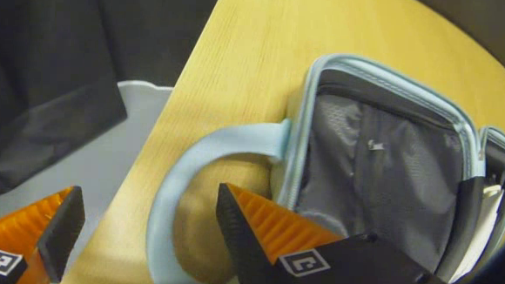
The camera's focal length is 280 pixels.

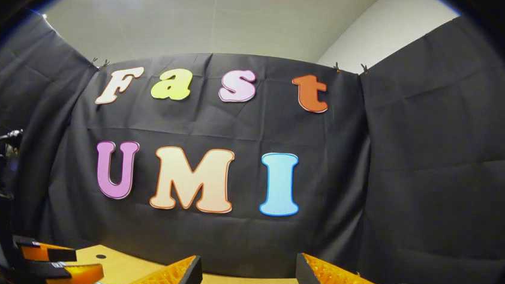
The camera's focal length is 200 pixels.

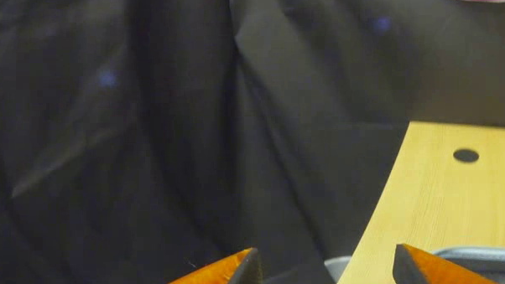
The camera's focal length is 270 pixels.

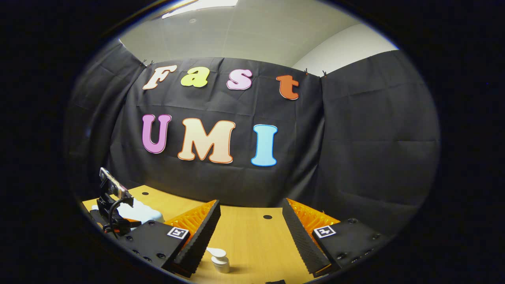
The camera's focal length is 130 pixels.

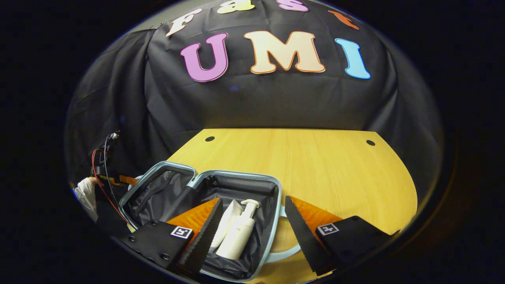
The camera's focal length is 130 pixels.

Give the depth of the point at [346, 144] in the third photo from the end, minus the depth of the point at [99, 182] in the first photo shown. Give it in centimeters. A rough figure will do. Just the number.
-16
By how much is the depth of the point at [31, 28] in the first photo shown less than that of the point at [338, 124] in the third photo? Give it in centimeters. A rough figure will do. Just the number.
26
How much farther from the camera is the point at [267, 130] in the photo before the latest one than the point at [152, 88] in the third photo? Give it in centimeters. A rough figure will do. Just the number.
36
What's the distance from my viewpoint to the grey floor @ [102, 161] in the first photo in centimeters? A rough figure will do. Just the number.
84
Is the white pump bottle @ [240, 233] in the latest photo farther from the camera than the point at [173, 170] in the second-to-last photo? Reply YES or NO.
NO.
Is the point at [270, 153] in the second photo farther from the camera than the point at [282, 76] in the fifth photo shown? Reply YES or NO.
YES.
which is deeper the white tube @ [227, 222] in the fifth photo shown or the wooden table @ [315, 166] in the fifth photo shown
wooden table
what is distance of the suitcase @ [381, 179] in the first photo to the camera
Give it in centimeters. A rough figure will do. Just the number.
22
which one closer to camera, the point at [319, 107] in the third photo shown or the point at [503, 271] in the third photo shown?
point at [503, 271] in the third photo shown
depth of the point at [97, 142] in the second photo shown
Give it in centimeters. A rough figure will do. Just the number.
82
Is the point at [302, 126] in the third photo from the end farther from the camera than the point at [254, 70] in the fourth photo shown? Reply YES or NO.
NO.
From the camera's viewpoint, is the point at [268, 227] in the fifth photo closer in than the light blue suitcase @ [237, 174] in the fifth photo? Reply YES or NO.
YES.
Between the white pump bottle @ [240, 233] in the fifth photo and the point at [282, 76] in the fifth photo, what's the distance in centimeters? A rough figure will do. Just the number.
69
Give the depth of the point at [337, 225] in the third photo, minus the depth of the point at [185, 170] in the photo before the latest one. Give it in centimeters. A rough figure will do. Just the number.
11
